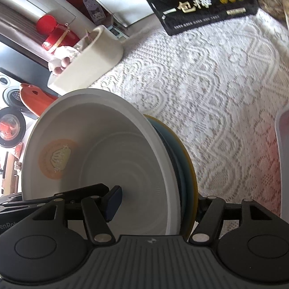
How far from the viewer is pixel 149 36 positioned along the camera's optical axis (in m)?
0.392

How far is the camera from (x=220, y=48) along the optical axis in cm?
25.8

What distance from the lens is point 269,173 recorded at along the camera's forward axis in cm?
16.8

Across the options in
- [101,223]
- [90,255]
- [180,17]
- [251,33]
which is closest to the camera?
[90,255]

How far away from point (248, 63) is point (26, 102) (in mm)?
762

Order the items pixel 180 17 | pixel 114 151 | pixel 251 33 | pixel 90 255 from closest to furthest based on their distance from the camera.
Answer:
pixel 90 255
pixel 114 151
pixel 251 33
pixel 180 17

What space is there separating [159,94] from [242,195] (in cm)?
22.8

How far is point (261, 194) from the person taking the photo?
0.546 ft

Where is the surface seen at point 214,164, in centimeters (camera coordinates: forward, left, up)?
(21.5, -9.7, -2.7)

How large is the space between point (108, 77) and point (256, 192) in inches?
16.76

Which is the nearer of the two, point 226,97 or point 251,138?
point 251,138

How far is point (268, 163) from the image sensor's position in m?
0.173

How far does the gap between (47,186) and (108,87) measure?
1.082 ft

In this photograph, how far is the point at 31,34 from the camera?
3.061 feet

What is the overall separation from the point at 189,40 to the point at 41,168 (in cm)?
36.8

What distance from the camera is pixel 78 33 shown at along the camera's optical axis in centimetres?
114.9

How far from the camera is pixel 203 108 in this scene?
0.248m

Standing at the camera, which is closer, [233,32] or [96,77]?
[233,32]

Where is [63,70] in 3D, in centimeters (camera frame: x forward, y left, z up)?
(38.3, 22.3, 20.3)

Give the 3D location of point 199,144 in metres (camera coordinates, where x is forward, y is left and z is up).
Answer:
(0.235, -0.081, 0.001)

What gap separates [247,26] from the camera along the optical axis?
0.233 meters

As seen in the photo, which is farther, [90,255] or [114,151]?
[114,151]
